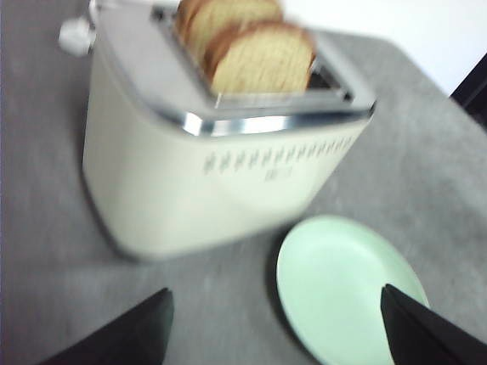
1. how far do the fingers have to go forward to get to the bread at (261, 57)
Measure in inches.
around 8.9 in
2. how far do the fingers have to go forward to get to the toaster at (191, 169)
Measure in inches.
around 6.9 in
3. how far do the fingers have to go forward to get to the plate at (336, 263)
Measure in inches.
around 13.0 in
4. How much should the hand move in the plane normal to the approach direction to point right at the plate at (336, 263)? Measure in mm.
right 74 mm; down 173 mm
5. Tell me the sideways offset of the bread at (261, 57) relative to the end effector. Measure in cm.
left 1.5 cm
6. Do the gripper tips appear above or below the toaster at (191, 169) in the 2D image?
below
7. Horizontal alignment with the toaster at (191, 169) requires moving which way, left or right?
left
